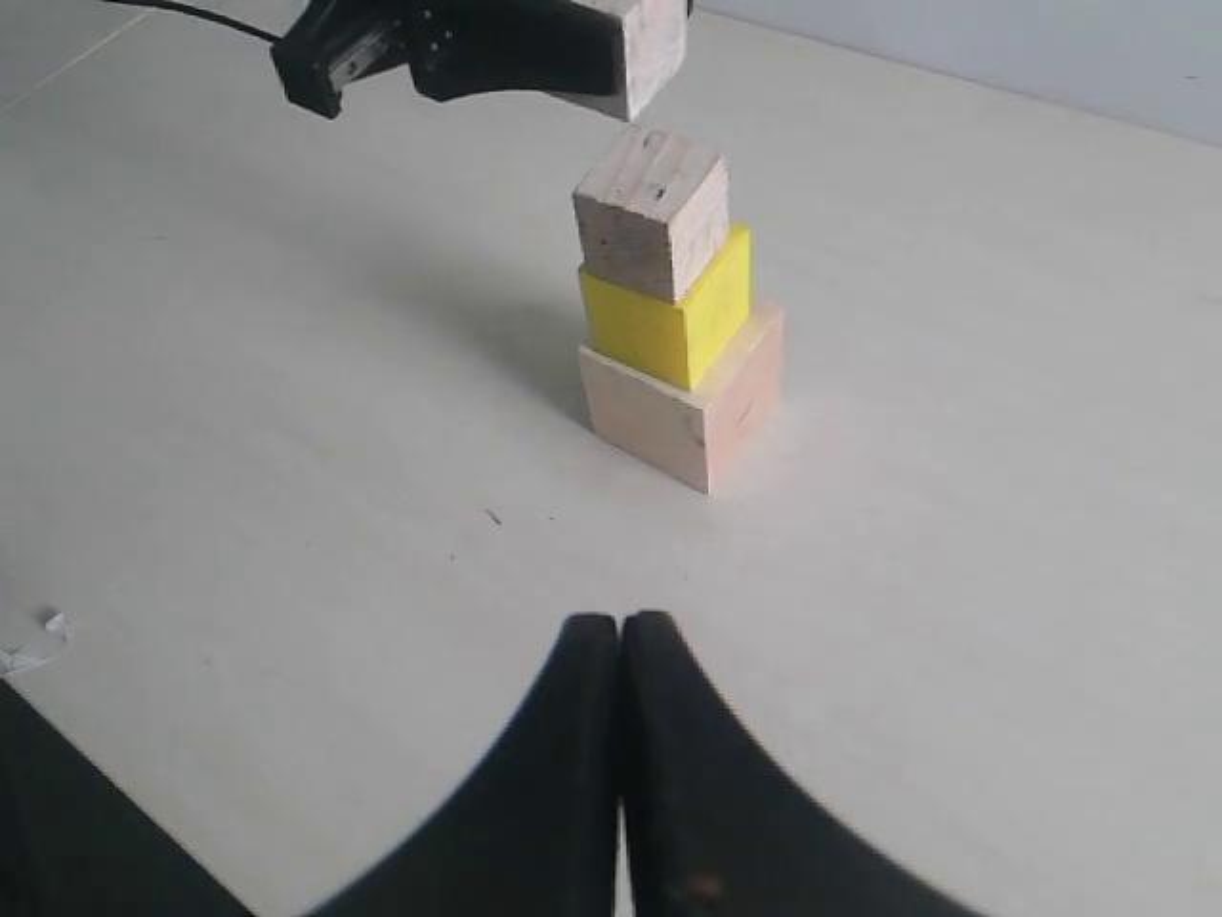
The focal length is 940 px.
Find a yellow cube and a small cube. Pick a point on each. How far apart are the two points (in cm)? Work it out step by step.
Yellow cube: at (669, 342), depth ~ 44.4 cm
Small cube: at (652, 209), depth ~ 38.8 cm
Offset in the image plane ~ 5.2 cm
Depth offset = 44.4 - 38.8 = 5.6 cm
Total distance = sqrt(offset in the image plane**2 + depth offset**2) = sqrt(5.2**2 + 5.6**2) = 7.6 cm
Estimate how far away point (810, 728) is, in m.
0.441
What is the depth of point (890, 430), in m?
0.532
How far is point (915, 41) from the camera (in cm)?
70.6
